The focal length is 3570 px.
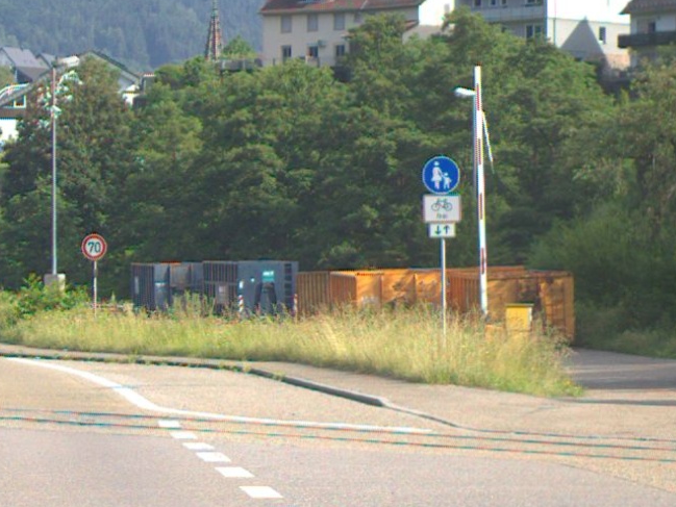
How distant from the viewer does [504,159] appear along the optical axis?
190 ft

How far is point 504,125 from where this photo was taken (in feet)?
217

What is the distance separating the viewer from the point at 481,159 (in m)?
58.0

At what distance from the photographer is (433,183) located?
58051mm

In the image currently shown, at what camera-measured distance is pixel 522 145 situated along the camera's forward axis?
57.9 metres
